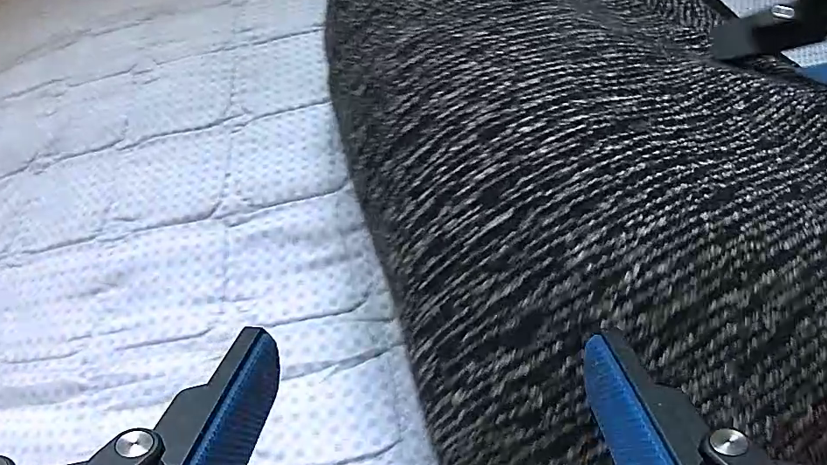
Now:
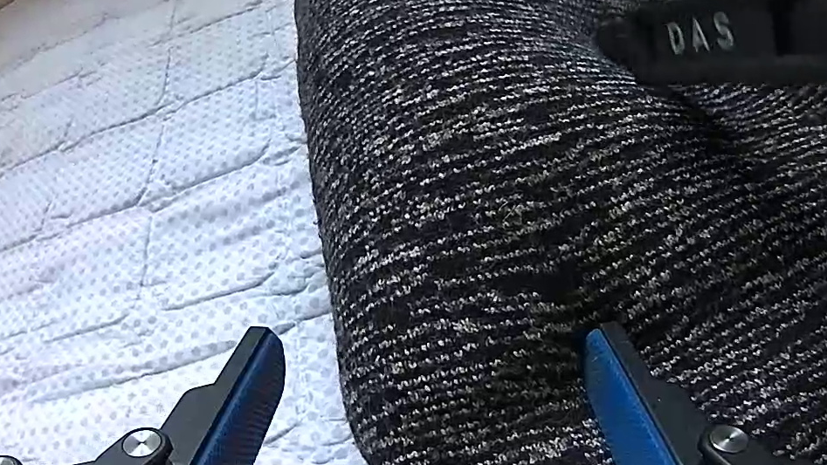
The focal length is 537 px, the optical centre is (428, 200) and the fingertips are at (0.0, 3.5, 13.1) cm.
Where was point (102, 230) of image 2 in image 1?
[175, 239]
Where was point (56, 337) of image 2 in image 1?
[130, 344]
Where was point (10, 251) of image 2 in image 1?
[67, 249]
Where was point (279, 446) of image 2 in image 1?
[384, 459]
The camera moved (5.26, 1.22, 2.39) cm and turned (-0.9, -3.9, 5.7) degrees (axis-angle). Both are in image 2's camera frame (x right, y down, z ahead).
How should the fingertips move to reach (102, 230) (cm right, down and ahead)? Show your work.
In image 1: (175, 239)
Lens distortion: too large to triangulate
Depth ~ 22.1 cm
Right of the camera ~ -15.5 cm
Down from the camera ~ 1.4 cm
Offset = (right, down, depth) - fingertips = (-15.5, 1.4, 22.1) - (0.0, 3.5, 13.1) = (-15.5, -2.1, 9.0) cm
Is that point where the fingertips would close? no
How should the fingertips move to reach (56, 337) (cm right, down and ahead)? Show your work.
In image 1: (130, 344)
Lens distortion: too large to triangulate
Depth ~ 18.7 cm
Right of the camera ~ -16.2 cm
Down from the camera ~ 5.9 cm
Offset = (right, down, depth) - fingertips = (-16.2, 5.9, 18.7) - (0.0, 3.5, 13.1) = (-16.2, 2.4, 5.6) cm
Is that point where the fingertips would close? no
